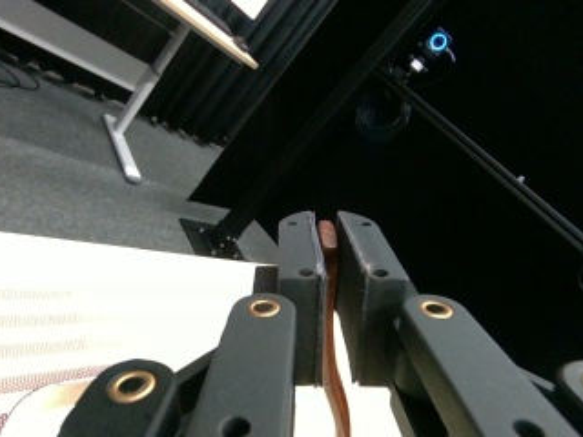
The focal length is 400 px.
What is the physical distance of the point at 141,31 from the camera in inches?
75.29

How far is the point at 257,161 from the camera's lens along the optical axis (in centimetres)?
164.8

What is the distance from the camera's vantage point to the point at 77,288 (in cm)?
32.0

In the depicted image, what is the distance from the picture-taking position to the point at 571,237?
105.9cm

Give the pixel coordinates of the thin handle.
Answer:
(327,274)

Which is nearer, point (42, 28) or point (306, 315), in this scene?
point (306, 315)

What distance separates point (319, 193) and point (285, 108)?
38.6cm

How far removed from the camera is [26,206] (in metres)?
1.27

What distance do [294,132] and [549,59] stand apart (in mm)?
890

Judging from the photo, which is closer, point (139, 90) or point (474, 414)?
point (474, 414)

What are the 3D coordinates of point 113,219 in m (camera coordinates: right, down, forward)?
(-0.681, 0.003, 1.509)

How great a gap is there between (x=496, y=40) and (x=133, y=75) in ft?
5.09

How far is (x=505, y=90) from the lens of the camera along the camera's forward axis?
1.27 metres

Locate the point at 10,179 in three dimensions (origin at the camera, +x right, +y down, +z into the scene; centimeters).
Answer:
(-94.1, -13.1, 130.7)

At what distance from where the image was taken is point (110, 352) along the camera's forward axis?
297 millimetres

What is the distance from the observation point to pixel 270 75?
2526mm

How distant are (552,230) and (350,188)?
71.3cm

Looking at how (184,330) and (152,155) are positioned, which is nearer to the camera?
(184,330)
